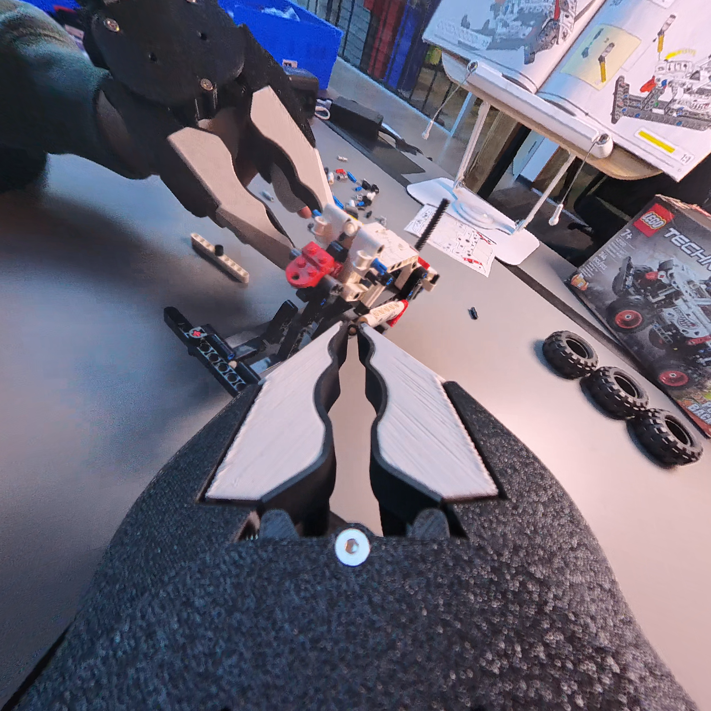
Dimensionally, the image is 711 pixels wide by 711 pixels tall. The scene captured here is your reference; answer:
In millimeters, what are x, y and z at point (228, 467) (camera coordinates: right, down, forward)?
(-30, 26, 70)

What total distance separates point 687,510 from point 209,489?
15.83 inches

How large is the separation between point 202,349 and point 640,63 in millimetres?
519

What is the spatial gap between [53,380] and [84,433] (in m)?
0.043

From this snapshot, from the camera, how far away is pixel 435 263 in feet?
1.289

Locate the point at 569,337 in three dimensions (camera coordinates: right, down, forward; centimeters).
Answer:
(24.4, -2.0, 34.0)

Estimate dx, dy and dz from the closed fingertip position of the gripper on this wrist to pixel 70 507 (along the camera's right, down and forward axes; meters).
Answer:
(-0.142, 0.090, -0.004)

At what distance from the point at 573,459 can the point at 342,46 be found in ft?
20.348

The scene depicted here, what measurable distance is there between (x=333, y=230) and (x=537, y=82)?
409mm

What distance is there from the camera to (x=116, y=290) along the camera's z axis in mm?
229

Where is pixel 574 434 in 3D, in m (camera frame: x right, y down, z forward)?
(0.208, 0.075, 0.283)

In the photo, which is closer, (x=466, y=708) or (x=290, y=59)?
(x=466, y=708)

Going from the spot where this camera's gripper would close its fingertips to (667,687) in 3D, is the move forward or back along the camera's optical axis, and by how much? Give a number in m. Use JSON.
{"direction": "back", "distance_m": 0.112}

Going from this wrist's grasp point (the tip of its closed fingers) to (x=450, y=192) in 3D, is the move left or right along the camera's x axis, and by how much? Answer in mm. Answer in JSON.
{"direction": "right", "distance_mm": 175}

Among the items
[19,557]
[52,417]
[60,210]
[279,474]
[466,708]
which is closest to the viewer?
[466,708]

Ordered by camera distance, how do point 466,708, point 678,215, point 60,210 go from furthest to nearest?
point 678,215 > point 60,210 > point 466,708

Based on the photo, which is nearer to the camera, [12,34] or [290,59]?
[12,34]

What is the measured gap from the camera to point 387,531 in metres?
0.185

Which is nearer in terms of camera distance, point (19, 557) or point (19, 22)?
point (19, 557)

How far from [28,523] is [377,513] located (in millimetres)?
177

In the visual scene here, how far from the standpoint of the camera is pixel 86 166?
0.299 meters

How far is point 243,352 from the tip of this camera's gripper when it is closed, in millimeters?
70

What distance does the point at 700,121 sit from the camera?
308 millimetres

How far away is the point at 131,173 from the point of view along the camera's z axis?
232 mm

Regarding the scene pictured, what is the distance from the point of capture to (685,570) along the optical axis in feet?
0.757

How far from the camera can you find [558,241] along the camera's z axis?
8.478 ft

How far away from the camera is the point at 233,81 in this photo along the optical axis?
17.2cm
